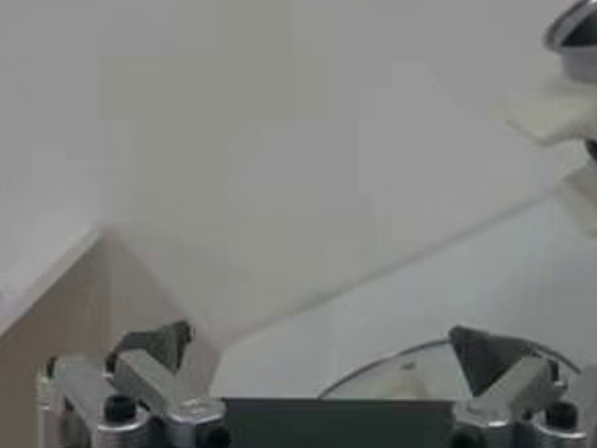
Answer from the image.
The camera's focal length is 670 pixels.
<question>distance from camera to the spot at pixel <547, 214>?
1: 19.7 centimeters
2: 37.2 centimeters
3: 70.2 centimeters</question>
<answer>3</answer>
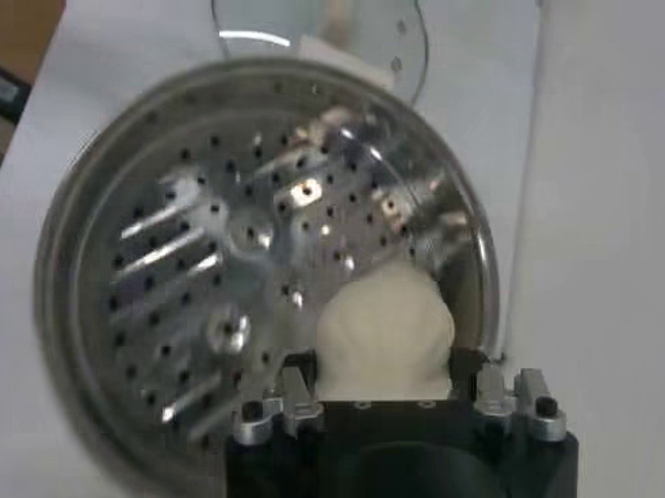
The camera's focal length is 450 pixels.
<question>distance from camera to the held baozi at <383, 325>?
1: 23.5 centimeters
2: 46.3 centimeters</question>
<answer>1</answer>
